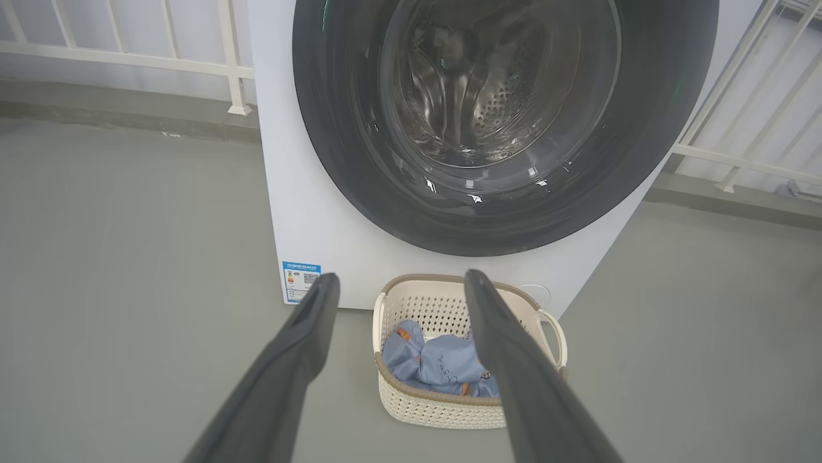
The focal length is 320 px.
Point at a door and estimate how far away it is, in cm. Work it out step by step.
Pixel: (655, 148)
Edge pixels: (306, 128), (681, 128)
Size in the image = 681 - 306 = 375 px
Actual size ≈ 45.0 cm
Distance = focal length · actual size / size in the image = 320 · 45.0 / 375 = 38.4 cm
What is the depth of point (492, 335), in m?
0.088
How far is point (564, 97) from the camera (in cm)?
41.6
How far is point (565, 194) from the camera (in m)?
0.442
